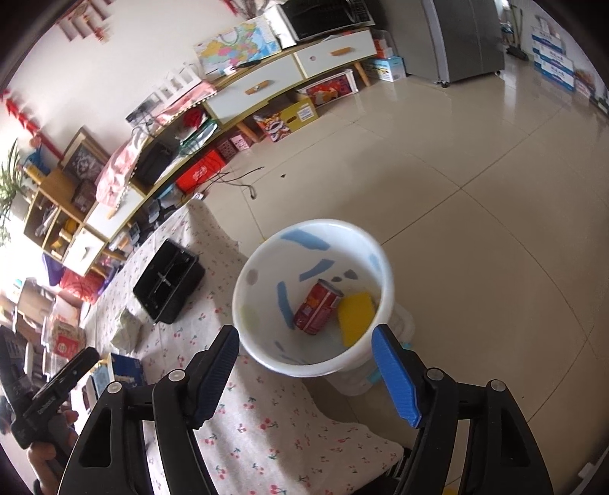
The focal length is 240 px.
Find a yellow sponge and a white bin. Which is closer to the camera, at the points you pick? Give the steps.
Yellow sponge: at (356, 310), depth ≈ 37.4 cm
White bin: at (335, 251), depth ≈ 33.3 cm
Comparison: 33.3 < 37.4
Closer to the camera: white bin
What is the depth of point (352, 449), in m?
0.237
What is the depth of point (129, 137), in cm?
89.9
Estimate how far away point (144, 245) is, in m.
0.440
